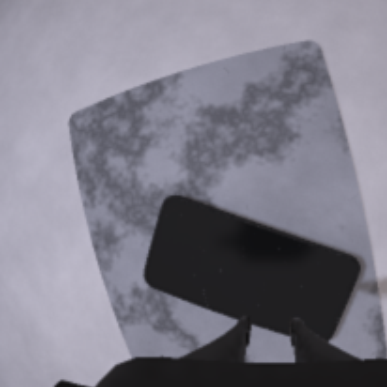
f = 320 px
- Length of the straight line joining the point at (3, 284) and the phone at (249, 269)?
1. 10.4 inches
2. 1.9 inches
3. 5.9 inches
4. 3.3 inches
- 1.
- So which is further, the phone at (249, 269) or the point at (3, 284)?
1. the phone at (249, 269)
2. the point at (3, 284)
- 2.
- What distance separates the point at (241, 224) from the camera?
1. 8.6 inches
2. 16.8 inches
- 1.
